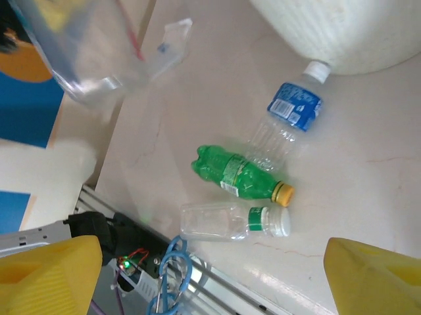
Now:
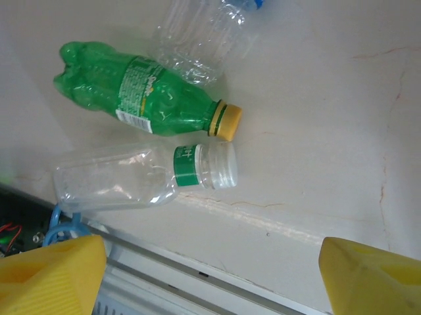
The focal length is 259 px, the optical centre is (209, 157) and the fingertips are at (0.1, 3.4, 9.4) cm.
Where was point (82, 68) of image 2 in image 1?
[206, 158]
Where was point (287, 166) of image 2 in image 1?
[324, 228]
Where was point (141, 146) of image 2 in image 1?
[231, 203]
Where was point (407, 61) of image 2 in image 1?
[402, 166]
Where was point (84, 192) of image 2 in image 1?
[195, 227]
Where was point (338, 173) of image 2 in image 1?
[360, 236]
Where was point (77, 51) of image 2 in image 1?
[205, 149]
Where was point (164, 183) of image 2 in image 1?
[241, 227]
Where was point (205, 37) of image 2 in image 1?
[271, 147]
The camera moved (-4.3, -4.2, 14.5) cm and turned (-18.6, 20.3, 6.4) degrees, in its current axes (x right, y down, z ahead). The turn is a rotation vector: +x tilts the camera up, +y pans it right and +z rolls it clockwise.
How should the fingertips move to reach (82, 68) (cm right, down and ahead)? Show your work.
Match in image 1: (206, 158)
Lens distortion: small, but the shift is too small to rely on once the turn is undone
Depth ≈ 21.1 cm
Right of the camera = (x − centre x) × depth / focal length = (82 − 209) × 21.1 / 259 = -10.3 cm
Down from the camera = (y − centre y) × depth / focal length = (68 − 157) × 21.1 / 259 = -7.3 cm
Offset = (right, down, depth) − fingertips = (-10.3, -7.3, 21.1) − (0.1, 3.4, 9.4) = (-10.4, -10.7, 11.7) cm
Between the fingers? no
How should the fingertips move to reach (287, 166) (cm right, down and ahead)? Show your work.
Match in image 1: (324, 228)
Lens distortion: small
With the camera's turn undone = (324, 228) rotated by (18.6, -20.3, -6.4) degrees = (225, 132)
Parallax in x = 225 − 287 = -62 px
Pixels from centre = 225 − 209 = 16 px
Depth = (focal length × move right − pixels from centre × move ahead) / parallax = (259 × (-4.3) − 16 × 14.5) / (-62) = (-1113.7 − 232) / (-62) = -1345.7 / (-62) = 21.7 cm
Right of the camera = (x − centre x) × depth / focal length = (287 − 209) × 21.7 / 259 = 6.5 cm
Down from the camera = (y − centre y) × depth / focal length = (166 − 157) × 21.7 / 259 = 0.8 cm
Offset = (right, down, depth) − fingertips = (6.5, 0.8, 21.7) − (0.1, 3.4, 9.4) = (6.4, -2.6, 12.3) cm
Between the fingers? no
